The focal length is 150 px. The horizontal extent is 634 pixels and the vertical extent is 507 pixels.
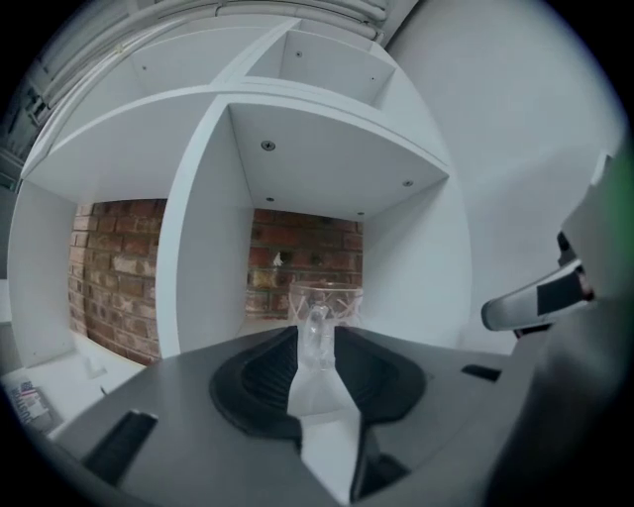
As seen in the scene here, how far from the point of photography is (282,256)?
1.269 feet

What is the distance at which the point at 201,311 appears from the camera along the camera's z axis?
9.4 cm

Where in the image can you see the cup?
(325, 302)

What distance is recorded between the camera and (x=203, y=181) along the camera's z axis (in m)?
0.083

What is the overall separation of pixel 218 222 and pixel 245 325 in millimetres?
221

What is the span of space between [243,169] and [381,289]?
31.1 cm

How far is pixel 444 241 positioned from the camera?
0.161 meters

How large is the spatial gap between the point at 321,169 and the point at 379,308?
0.271 meters

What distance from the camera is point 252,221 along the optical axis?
0.289 meters

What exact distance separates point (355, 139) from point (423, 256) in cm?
18.1

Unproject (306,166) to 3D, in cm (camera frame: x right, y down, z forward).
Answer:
(-1.2, -10.7, 17.0)

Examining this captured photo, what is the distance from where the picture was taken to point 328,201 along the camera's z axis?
0.864 feet

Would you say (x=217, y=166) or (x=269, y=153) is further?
(x=269, y=153)

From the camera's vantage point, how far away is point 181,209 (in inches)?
2.66

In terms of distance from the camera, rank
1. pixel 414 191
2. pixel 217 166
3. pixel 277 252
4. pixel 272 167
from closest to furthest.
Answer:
pixel 217 166
pixel 272 167
pixel 414 191
pixel 277 252

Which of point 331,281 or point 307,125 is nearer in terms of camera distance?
point 307,125

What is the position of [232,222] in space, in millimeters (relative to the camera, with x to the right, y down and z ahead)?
(-102, -37, 165)

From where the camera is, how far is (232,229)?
0.167 metres
